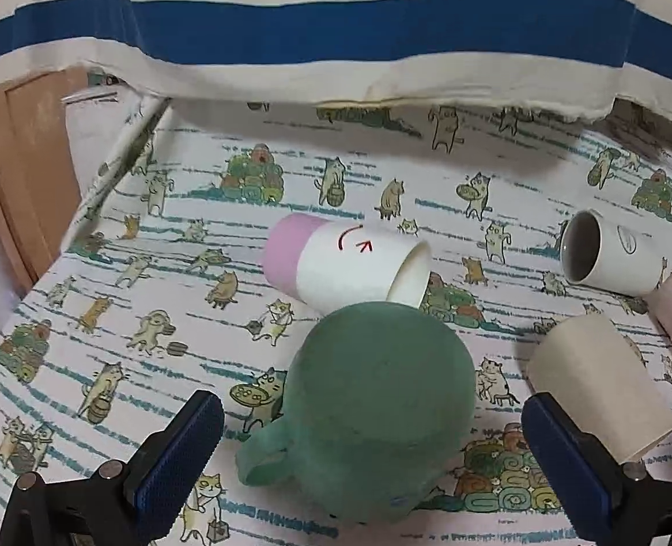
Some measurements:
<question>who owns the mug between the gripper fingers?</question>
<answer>I can't tell who owns the mug from this photo.</answer>
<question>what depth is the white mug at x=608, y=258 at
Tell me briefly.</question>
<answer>Depth: 27.7 centimetres.</answer>
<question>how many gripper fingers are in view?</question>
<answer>two</answer>
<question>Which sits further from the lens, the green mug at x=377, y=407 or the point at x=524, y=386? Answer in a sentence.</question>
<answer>The point at x=524, y=386 is deeper.</answer>
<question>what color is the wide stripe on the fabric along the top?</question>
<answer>The stripe is blue.</answer>
